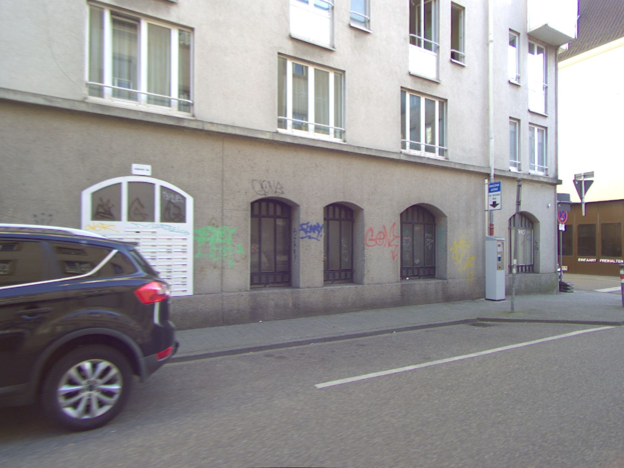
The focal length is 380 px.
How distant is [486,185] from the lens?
10.7 metres

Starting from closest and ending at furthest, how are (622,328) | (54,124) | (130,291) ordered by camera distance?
(130,291) → (54,124) → (622,328)

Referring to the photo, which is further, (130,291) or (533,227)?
(533,227)

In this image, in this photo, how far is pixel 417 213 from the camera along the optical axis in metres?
12.9

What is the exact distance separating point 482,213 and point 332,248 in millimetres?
4296

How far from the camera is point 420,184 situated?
391 inches

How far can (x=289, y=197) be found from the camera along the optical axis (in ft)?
25.8

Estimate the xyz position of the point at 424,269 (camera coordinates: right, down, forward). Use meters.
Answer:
(3.05, 0.93, 10.58)

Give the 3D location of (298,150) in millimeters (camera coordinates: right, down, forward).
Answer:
(-299, -1674, 8006)

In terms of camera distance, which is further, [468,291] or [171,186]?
[468,291]

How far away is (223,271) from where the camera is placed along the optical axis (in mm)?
7094

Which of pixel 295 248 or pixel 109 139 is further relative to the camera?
pixel 295 248

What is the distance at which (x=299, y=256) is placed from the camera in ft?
26.2

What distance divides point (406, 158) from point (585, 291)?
8518 mm

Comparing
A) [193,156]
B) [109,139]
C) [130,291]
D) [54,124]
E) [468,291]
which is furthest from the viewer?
[468,291]

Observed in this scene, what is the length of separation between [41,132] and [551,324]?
954 centimetres

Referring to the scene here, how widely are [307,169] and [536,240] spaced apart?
8.93 meters

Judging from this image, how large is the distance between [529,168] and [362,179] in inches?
274

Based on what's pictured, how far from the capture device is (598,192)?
22466 millimetres

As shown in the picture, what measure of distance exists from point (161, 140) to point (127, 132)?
55 centimetres

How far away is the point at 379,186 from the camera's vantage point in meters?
9.20

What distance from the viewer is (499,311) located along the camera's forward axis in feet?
29.3

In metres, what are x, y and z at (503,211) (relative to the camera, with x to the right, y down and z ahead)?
(5.74, -0.63, 11.85)
